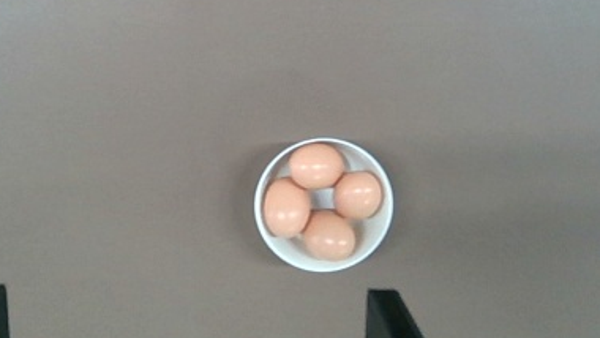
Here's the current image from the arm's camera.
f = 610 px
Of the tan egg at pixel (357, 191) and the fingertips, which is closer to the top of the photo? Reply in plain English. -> The tan egg at pixel (357, 191) is closer to the top edge than the fingertips.
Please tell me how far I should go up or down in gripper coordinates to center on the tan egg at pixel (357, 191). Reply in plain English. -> The gripper's vertical error to the tan egg at pixel (357, 191), expressed in its own frame, is 78 mm down.
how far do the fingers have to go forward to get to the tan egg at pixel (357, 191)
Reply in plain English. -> The forward distance from the fingertips along the approach axis to the tan egg at pixel (357, 191) is 353 mm.
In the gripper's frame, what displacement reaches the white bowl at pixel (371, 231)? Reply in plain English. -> The TCP reaches the white bowl at pixel (371, 231) after a tool-frame translation of 137 mm to the right, 117 mm down and 363 mm forward.
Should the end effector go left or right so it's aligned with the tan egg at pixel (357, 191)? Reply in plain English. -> Relative to the gripper, the tan egg at pixel (357, 191) is on the right.
